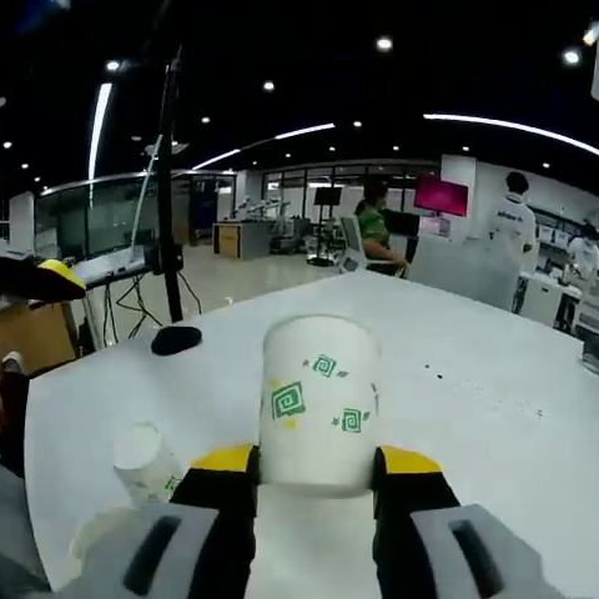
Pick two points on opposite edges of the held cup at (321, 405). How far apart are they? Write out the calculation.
Real size ≈ 5.2 cm
Opposite edges: (260, 404), (378, 407)
Size in the image = sqrt((378 - 260)^2 + (407 - 404)^2) = 118 px
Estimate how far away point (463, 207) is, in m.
2.32
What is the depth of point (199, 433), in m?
0.27
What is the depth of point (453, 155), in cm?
367.7
